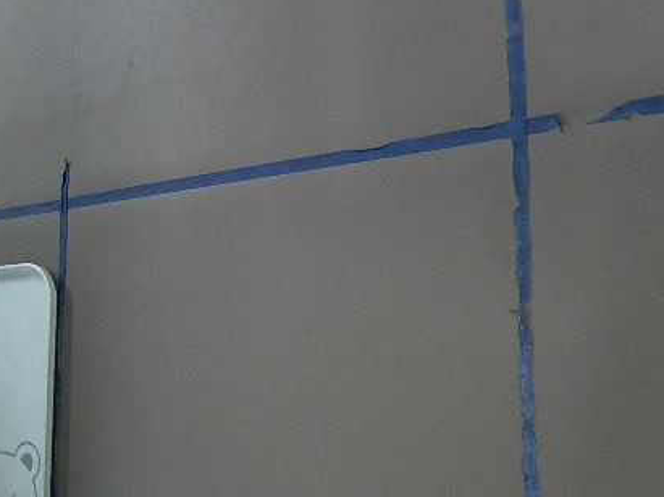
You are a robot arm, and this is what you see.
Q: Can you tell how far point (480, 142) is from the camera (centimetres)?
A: 46.0
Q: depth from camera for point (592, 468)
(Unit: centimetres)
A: 40.4
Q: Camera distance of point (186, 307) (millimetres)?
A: 564
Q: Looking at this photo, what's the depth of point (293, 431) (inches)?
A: 19.7
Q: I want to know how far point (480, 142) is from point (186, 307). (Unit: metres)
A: 0.251
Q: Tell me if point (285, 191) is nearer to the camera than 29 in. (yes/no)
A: Yes
